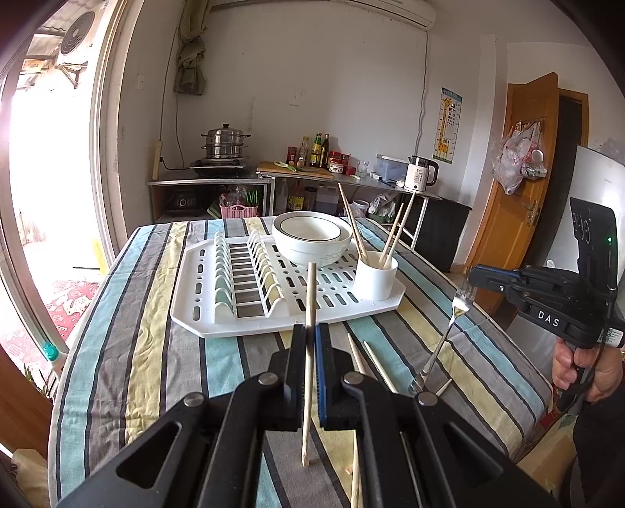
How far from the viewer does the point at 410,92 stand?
1394 millimetres

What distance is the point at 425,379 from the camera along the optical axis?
0.260m

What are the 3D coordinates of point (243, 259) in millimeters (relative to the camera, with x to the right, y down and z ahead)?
(-130, -19, 465)

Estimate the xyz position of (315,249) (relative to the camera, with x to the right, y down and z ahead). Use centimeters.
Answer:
(1.2, -3.3, 40.6)

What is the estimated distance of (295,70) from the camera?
1.268m

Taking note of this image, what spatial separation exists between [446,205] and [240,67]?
193.0 centimetres

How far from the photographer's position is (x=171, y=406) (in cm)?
19.6

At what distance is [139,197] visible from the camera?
102.0 cm

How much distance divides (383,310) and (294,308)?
14.2 cm

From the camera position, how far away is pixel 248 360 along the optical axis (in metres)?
0.274

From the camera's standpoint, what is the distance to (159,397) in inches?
7.92

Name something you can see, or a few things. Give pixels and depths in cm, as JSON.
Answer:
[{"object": "striped worktop", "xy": [156, 312], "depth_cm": 31.1}, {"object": "dish rack", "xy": [203, 304], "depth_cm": 33.1}]

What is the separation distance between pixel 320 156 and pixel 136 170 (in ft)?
3.944

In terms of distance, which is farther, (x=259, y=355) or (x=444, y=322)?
(x=444, y=322)

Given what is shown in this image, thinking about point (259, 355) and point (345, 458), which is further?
point (259, 355)

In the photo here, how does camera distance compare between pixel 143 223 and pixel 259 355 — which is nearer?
pixel 259 355

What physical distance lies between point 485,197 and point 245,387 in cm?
239.7

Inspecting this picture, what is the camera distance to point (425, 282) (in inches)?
19.15
